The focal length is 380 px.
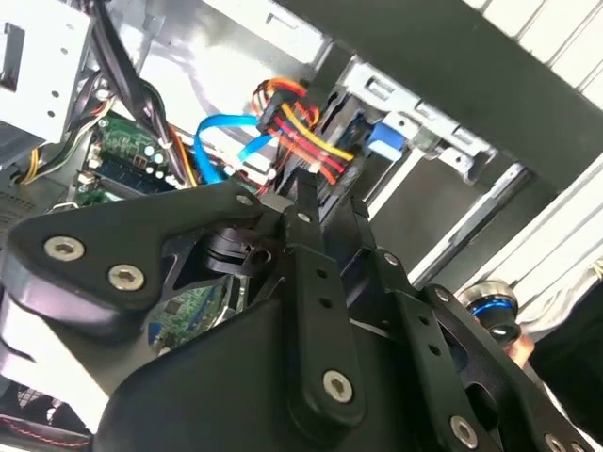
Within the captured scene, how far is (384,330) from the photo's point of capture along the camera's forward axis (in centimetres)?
9.8

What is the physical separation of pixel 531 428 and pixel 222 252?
0.277ft

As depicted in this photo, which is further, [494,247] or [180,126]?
[180,126]

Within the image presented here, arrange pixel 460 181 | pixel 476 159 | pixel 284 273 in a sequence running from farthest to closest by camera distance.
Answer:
pixel 460 181, pixel 476 159, pixel 284 273

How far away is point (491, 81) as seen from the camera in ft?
0.50

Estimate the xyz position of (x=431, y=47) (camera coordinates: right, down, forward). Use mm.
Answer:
(51, -69, 144)

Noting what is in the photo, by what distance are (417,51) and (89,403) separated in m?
0.15

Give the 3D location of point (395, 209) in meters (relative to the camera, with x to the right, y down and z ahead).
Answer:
(0.079, -0.012, 0.311)

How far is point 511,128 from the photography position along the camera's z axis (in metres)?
0.16

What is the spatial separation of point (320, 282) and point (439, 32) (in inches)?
4.44

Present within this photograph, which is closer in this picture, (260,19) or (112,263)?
(112,263)

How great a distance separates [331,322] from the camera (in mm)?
76

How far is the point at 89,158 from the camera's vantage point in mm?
323

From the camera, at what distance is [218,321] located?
0.35 metres

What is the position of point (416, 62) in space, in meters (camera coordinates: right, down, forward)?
(0.046, -0.064, 0.147)

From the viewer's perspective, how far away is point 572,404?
710mm

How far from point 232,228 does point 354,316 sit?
1.84 inches

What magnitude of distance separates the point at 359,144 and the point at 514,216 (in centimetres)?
8.5

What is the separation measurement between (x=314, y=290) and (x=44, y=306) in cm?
5.1

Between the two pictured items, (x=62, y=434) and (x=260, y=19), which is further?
(x=62, y=434)

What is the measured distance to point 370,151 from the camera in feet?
0.62

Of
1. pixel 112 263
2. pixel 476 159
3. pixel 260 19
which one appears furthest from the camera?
pixel 476 159

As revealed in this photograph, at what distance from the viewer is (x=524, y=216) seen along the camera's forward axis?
185 mm
